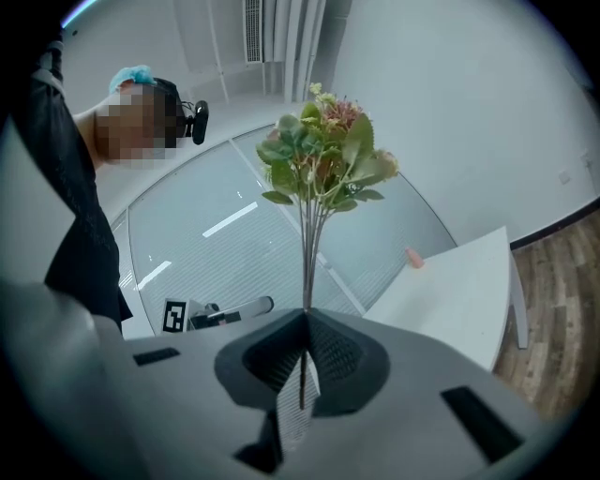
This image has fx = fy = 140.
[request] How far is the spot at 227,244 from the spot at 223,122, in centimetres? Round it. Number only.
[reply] 134
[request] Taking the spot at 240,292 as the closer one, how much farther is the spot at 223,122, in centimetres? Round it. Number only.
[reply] 44
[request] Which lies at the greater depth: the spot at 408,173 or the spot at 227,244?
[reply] spot at 408,173
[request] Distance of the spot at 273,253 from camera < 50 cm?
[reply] no
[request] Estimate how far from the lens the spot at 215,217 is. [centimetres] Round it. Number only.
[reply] 80
